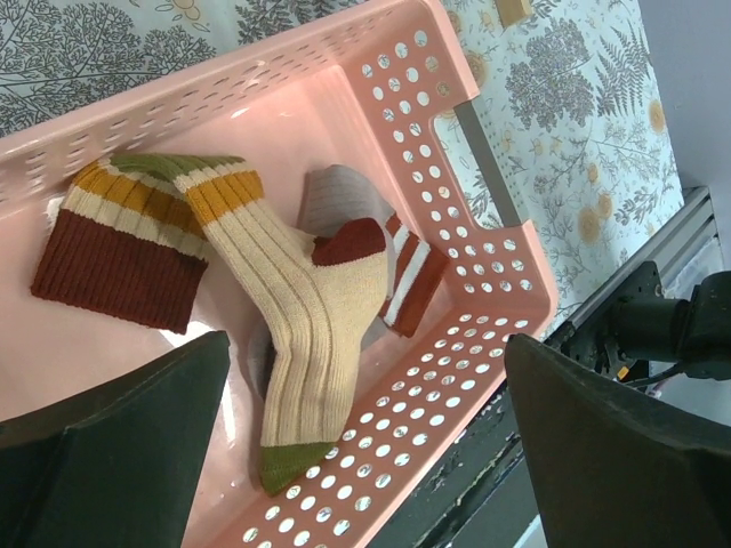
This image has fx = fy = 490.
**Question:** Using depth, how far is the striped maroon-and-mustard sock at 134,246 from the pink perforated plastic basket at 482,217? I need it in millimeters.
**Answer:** About 211mm.

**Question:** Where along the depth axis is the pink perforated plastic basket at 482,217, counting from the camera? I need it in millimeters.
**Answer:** About 326mm.

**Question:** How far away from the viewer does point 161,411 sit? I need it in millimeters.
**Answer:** About 103mm.

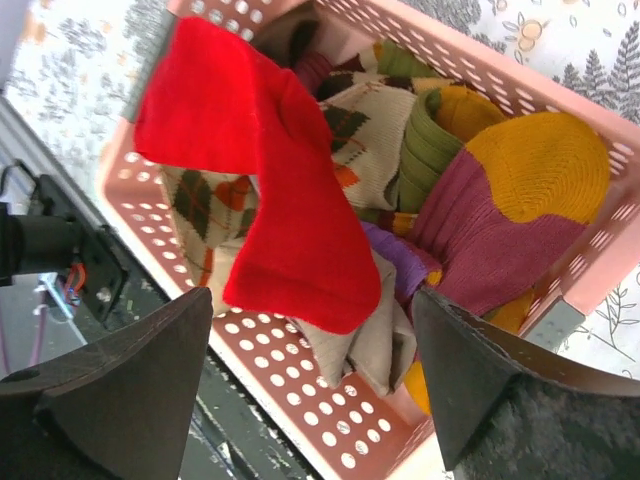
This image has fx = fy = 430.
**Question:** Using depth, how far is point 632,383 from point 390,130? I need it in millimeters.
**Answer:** About 180mm.

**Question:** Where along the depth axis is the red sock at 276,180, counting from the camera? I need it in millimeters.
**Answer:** About 165mm.

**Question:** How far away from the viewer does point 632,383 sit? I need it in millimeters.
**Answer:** About 70mm.

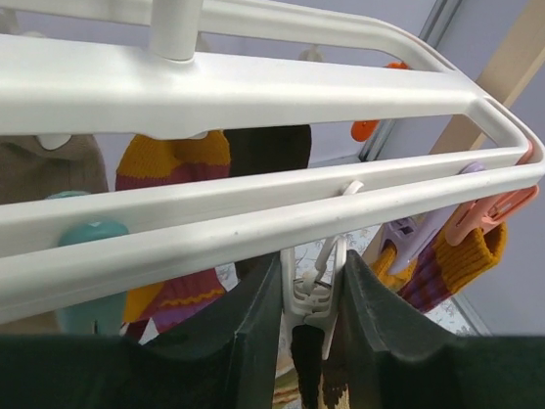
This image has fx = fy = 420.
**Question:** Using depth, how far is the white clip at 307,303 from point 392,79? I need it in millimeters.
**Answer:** About 104mm.

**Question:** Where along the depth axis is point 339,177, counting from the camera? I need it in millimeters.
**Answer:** About 138mm.

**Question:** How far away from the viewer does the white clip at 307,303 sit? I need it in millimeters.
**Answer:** About 139mm.

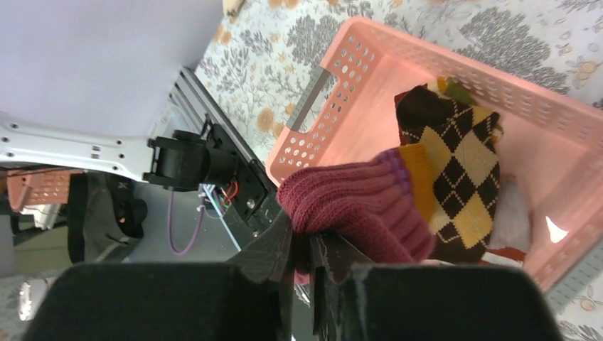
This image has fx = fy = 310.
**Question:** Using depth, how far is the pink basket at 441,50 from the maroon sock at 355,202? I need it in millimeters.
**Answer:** About 222mm.

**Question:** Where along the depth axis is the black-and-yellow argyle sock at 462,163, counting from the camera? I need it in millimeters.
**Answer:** About 270mm.

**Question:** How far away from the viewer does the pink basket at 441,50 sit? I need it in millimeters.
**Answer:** About 267mm.

